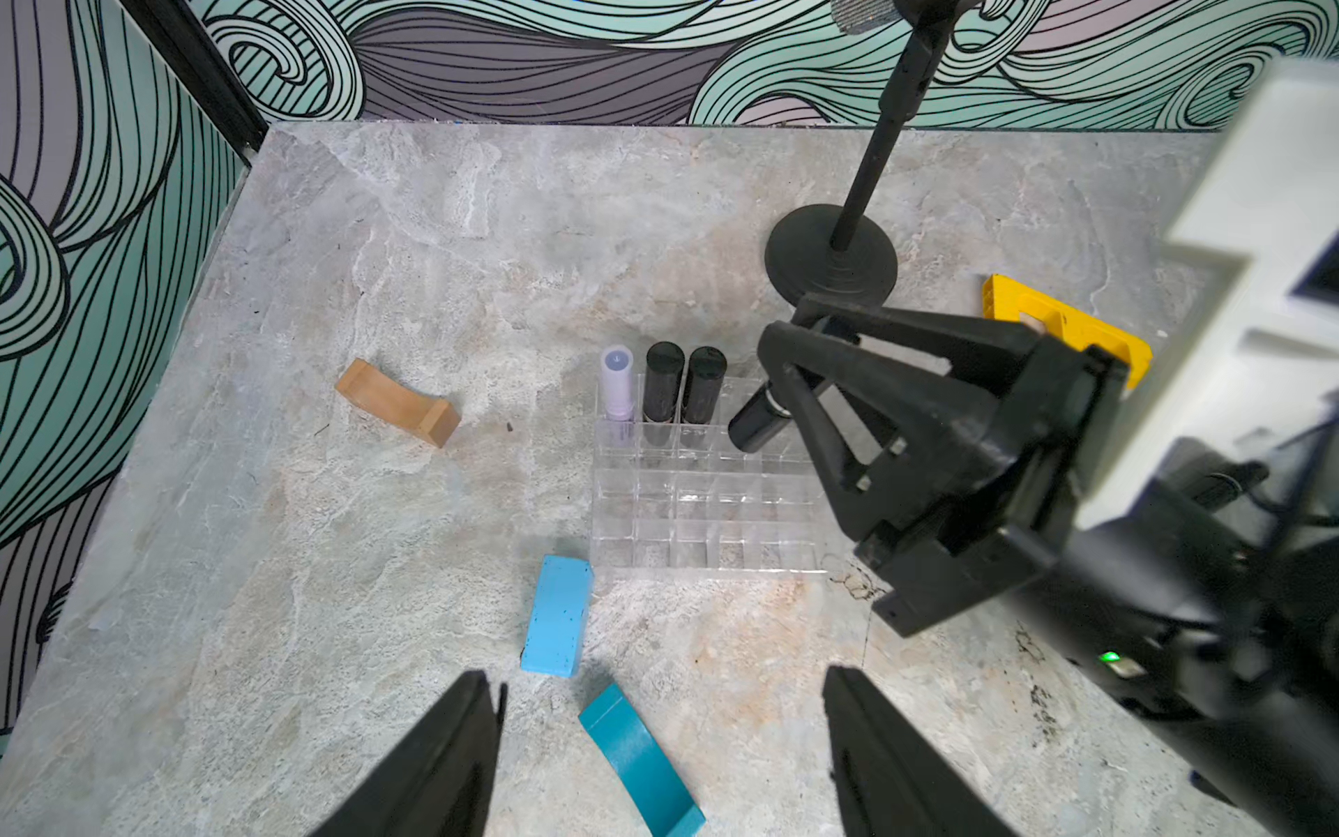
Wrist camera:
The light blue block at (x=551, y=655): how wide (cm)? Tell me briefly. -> Close to 3.0 cm.
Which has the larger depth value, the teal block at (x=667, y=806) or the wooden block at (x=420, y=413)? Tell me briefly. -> The wooden block is farther.
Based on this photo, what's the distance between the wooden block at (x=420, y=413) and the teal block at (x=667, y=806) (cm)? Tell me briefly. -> About 26.3 cm.
